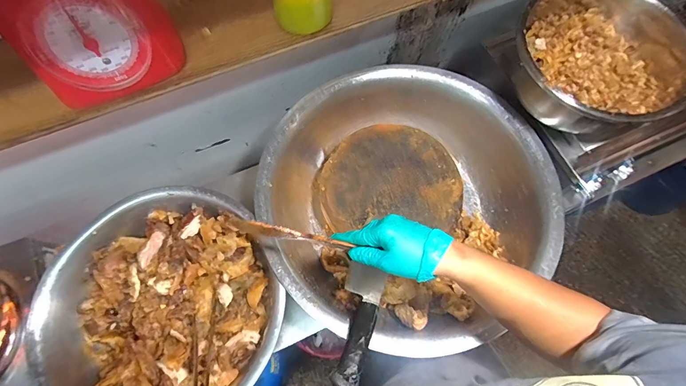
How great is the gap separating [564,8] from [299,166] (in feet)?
2.072

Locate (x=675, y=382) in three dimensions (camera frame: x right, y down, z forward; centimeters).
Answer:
(24.5, 14.0, 25.5)

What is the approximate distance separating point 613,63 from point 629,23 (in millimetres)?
180

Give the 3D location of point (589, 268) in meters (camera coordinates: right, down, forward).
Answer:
(1.073, 0.329, 1.504)

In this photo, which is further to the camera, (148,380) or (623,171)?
(623,171)

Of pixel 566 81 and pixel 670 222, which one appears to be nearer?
pixel 566 81

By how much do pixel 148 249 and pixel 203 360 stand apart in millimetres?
227

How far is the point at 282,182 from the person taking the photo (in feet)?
2.310

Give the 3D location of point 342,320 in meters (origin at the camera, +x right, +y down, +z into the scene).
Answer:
(-0.001, 0.210, 0.571)

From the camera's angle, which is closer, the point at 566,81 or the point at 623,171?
the point at 566,81

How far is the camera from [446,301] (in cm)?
66.4

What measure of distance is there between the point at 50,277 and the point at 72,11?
0.496 metres

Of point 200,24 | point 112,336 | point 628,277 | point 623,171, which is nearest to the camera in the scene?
point 200,24

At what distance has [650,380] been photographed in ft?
0.882

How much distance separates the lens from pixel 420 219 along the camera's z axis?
711 mm

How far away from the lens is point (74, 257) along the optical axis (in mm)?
626

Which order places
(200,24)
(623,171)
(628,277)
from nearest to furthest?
1. (200,24)
2. (623,171)
3. (628,277)

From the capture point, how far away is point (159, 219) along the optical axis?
2.244 feet

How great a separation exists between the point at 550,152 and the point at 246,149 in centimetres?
77.7

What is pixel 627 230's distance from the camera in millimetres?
1519

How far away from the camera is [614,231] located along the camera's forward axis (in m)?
1.529

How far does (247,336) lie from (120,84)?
0.465 metres

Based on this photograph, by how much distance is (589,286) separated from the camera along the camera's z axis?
59.77 inches
